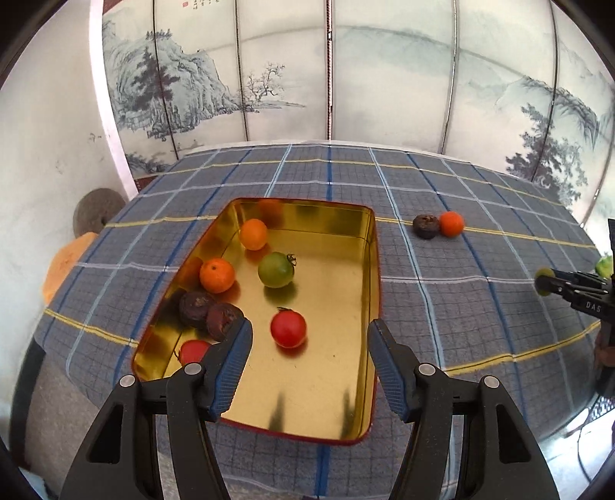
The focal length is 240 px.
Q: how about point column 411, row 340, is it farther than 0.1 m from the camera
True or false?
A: True.
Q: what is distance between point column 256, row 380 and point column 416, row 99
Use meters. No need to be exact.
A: 1.02 m.
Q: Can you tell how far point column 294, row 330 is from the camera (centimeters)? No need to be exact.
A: 18 cm.
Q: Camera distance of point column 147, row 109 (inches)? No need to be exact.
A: 38 in.
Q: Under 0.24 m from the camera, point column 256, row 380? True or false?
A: True.
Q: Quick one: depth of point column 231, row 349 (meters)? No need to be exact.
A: 0.09 m.
